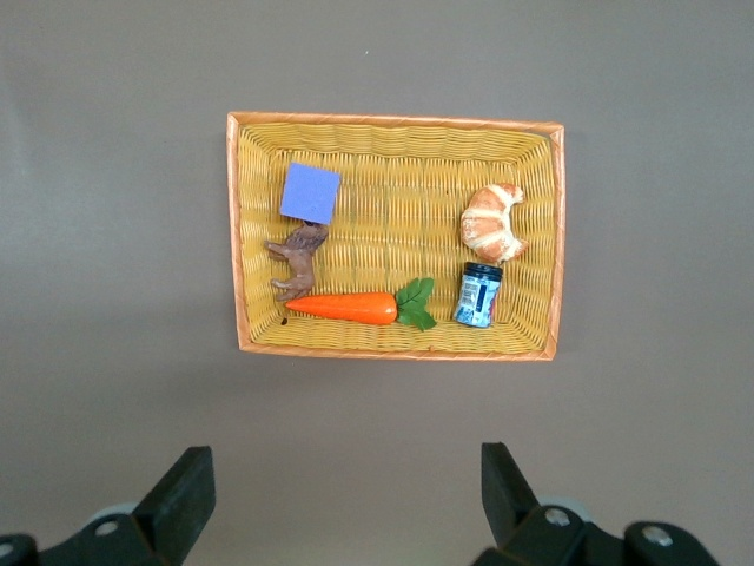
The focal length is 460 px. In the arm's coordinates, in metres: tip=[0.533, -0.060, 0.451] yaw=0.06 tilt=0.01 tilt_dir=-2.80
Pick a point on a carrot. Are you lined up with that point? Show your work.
Carrot: at (378, 307)
Going straight down, the gripper lands at: (371, 289)
Gap right in the image ≈ 0.009 m
Gap up in the image ≈ -0.020 m
Image right, in the arm's axes = (cos(yaw), sin(yaw)) = (cos(0.06), sin(0.06)) = (0.998, 0.060)
Image up, in the arm's axes = (-sin(yaw), cos(yaw)) = (-0.060, 0.998)
Move = gap right * image right + gap up * image up = 0.009 * (0.998, 0.060) + (-0.020) * (-0.060, 0.998) = (0.010, -0.019) m
Goal = tip + move = (0.533, -0.060) + (0.010, -0.019) = (0.543, -0.079) m
Length of the move = sqrt(0.010^2 + (-0.019)^2) = 0.021 m
Lined up (within 0.02 m)? 0.021 >= 0.02, so no
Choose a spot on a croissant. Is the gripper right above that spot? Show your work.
Croissant: at (485, 221)
Going straight down, the gripper lands at: (371, 289)
Gap right in the image ≈ 0.141 m
Gap up in the image ≈ 0.089 m
Image right, in the arm's axes = (cos(yaw), sin(yaw)) = (cos(0.06), sin(0.06)) = (0.998, 0.060)
Image up, in the arm's axes = (-sin(yaw), cos(yaw)) = (-0.060, 0.998)
Move = gap right * image right + gap up * image up = 0.141 * (0.998, 0.060) + 0.089 * (-0.060, 0.998) = (0.135, 0.097) m
Goal = tip + move = (0.533, -0.060) + (0.135, 0.097) = (0.668, 0.037) m
Length of the move = sqrt(0.135^2 + 0.097^2) = 0.166 m
Lined up (within 0.02 m)? 0.166 >= 0.02, so no
